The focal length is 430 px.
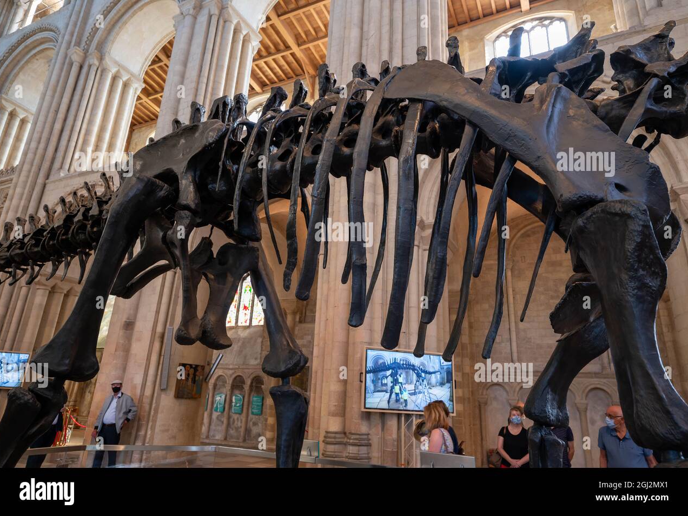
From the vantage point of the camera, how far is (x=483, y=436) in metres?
13.1

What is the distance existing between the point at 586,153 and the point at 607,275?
1.49ft

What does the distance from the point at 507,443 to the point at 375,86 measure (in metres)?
4.03

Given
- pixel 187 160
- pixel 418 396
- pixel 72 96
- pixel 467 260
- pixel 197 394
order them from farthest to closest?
pixel 72 96
pixel 197 394
pixel 418 396
pixel 187 160
pixel 467 260

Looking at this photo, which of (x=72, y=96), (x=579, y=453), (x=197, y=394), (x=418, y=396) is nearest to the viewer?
(x=418, y=396)

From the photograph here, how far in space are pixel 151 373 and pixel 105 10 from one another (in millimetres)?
12967

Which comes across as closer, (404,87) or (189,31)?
(404,87)

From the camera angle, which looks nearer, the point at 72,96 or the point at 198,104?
the point at 198,104

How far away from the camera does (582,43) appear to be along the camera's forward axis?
1949 millimetres

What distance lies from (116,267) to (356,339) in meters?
4.80

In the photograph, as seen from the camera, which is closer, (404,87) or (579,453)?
(404,87)

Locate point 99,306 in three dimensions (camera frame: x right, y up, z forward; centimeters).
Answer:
(-154, -31, 274)

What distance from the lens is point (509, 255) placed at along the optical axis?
48.0 feet

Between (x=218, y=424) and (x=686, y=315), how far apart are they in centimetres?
1682

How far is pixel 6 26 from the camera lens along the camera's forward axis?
18.6 m

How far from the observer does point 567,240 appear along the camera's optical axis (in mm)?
1587

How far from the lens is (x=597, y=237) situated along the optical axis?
132 cm

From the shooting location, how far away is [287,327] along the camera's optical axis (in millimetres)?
2816

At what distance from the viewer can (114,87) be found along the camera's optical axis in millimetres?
14898

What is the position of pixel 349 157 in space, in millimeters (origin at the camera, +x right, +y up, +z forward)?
(26, 515, 2225)

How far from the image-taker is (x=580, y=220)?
136cm

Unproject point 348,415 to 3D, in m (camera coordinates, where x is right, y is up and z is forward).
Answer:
(0.07, -2.47, 6.82)

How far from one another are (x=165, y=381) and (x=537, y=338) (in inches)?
418
